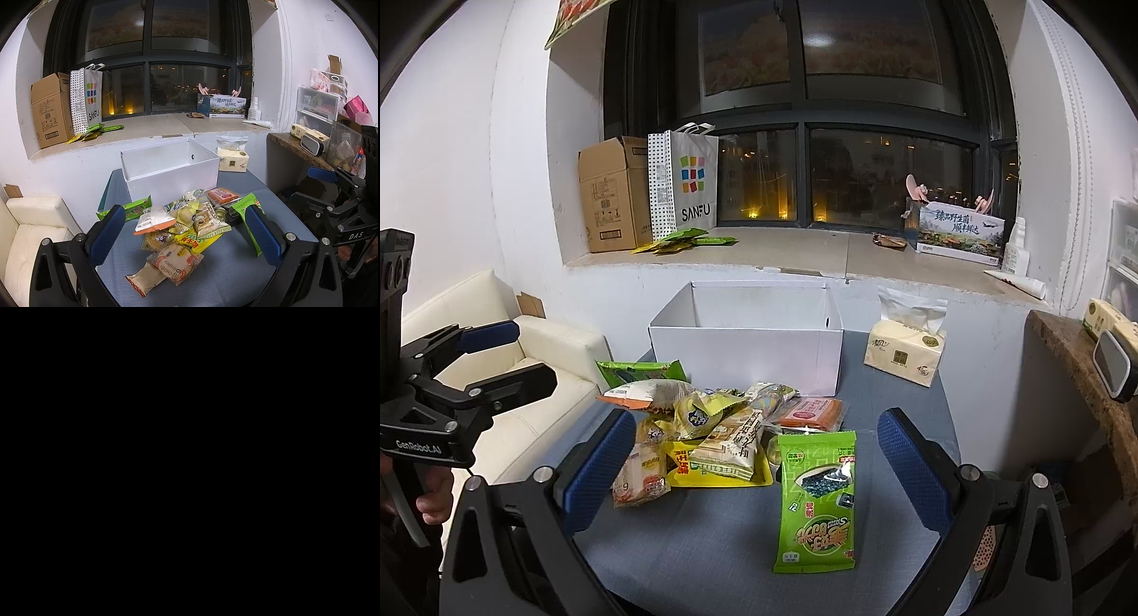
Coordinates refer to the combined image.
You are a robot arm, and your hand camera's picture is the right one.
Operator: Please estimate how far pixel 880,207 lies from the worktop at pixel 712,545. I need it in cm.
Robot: 110.7cm
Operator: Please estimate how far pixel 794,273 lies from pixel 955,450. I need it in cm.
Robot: 46.1cm
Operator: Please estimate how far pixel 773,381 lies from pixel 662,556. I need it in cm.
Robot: 29.2cm
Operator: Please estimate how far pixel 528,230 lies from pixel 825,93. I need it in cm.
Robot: 123.8cm
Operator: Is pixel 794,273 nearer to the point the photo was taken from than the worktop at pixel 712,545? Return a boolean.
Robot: false
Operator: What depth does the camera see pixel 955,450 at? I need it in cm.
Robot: 30.6cm
